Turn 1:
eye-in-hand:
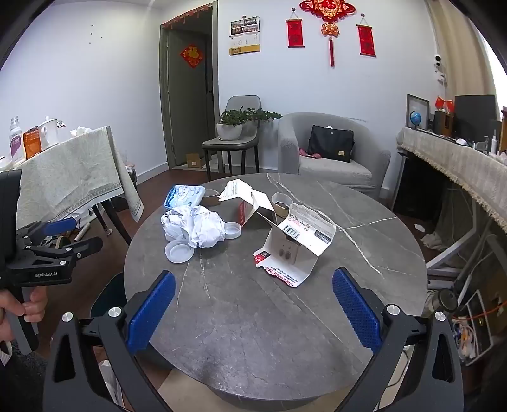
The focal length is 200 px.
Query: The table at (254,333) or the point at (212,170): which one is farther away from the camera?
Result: the point at (212,170)
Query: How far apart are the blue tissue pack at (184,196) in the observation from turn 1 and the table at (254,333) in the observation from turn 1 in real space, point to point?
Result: 27.1 cm
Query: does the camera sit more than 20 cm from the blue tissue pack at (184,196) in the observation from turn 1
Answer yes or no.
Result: yes
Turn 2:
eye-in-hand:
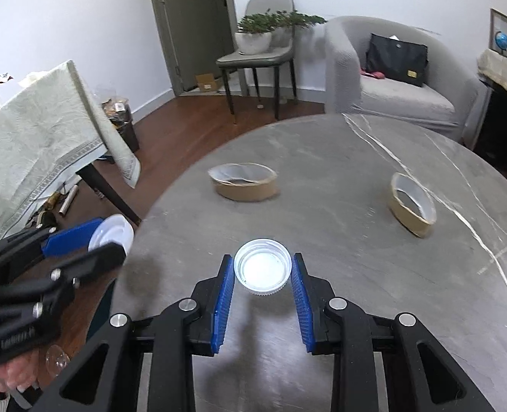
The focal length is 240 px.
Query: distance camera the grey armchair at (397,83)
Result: 82.6 cm
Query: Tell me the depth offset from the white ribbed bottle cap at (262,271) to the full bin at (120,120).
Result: 119.0 cm
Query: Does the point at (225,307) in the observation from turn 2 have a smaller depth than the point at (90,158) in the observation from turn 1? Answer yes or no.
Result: yes
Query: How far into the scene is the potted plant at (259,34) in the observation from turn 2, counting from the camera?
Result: 104.8 cm
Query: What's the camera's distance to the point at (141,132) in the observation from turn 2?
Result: 164.9 cm
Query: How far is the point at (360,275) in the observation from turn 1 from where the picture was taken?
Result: 20.2 cm
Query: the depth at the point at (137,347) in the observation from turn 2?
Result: 6.5 cm
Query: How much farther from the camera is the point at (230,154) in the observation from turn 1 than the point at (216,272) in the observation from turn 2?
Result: 169.0 cm
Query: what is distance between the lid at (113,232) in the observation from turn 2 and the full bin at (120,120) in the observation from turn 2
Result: 153.4 cm
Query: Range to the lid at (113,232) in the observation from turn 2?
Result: 14.4 cm
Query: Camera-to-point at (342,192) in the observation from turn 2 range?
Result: 20.9 cm
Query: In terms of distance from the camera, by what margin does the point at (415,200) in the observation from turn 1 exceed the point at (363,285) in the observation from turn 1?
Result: 97.6 cm
